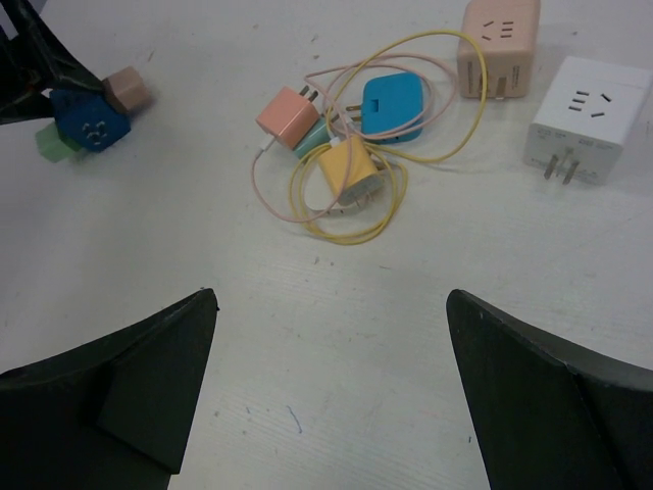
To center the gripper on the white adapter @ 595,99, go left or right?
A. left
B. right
B. right
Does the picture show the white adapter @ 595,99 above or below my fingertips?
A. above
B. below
A. above
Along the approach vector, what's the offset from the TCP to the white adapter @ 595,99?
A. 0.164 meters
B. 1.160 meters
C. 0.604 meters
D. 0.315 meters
A. 0.164 meters
